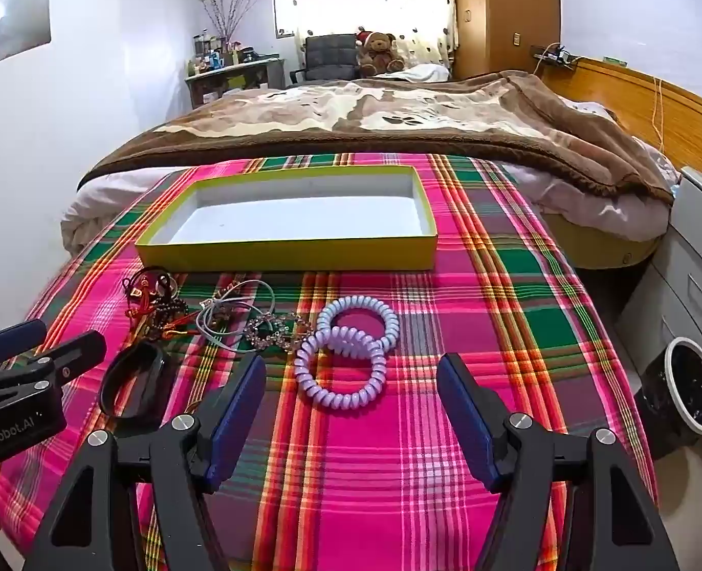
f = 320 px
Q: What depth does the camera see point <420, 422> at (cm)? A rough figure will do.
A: I'd say 16 centimeters.
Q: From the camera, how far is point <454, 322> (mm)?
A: Approximately 214 millimeters.
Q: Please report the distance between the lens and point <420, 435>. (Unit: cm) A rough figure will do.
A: It's about 15 centimeters away.
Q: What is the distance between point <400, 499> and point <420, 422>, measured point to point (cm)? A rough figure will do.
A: About 5 centimeters, straight-line.
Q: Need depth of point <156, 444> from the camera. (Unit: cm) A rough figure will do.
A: Somewhere near 6 centimeters.
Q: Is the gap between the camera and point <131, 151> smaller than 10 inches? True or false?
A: false
